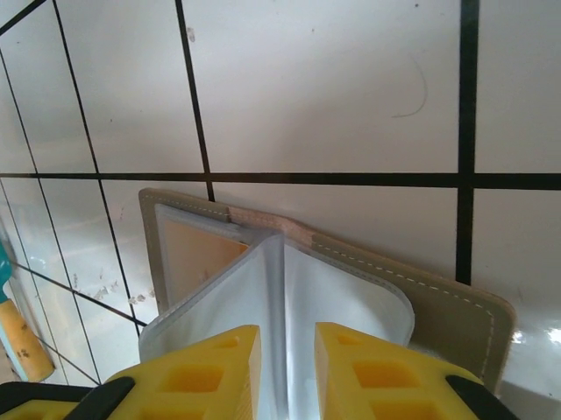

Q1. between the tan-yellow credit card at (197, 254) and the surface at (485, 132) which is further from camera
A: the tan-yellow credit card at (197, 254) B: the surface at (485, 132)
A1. A

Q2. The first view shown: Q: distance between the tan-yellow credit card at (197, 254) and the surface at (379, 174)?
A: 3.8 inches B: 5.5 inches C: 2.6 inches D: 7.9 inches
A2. A

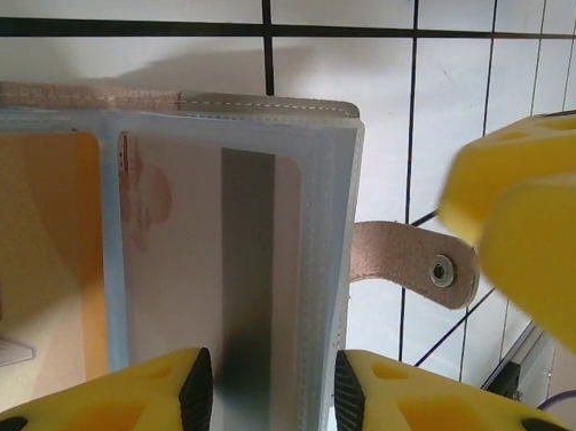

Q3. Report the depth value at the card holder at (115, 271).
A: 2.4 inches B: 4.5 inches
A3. B

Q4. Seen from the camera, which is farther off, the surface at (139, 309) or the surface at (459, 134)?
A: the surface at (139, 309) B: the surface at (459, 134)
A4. B

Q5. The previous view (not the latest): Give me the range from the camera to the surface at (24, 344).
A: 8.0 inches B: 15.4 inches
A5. B

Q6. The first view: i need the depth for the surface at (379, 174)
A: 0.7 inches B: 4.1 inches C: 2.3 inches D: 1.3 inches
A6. B

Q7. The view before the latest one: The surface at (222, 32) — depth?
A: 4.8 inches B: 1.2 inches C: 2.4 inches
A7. A

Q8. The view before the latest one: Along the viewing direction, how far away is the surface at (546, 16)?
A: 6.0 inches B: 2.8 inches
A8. B

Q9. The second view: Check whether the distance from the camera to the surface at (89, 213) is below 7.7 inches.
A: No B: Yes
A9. B

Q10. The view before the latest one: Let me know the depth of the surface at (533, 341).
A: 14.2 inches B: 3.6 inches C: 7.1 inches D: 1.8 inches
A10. B

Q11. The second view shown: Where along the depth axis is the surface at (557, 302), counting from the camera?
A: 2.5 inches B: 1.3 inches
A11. A

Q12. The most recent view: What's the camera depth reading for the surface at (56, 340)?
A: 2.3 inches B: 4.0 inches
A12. B

